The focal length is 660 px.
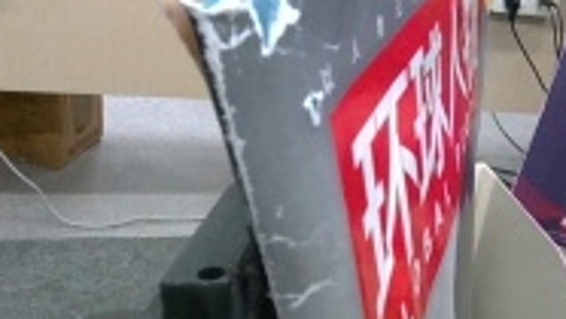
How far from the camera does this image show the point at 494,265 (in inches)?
10.32

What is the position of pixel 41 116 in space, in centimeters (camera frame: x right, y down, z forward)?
(-59.7, -10.8, 180.9)

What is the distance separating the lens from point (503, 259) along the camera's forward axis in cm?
25.8

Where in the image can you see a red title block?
[369, 226]

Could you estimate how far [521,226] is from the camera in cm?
24.9

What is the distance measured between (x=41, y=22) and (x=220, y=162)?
0.703m

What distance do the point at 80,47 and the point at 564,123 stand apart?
130.3 centimetres

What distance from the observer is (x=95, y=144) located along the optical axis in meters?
2.005

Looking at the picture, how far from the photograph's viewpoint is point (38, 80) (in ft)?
4.809

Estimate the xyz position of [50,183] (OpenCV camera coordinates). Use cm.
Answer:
(-57.2, 6.2, 179.5)

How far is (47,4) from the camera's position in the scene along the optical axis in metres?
1.386

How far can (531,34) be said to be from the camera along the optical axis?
153.9cm

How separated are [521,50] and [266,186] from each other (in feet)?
5.359

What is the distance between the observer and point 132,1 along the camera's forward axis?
4.601ft
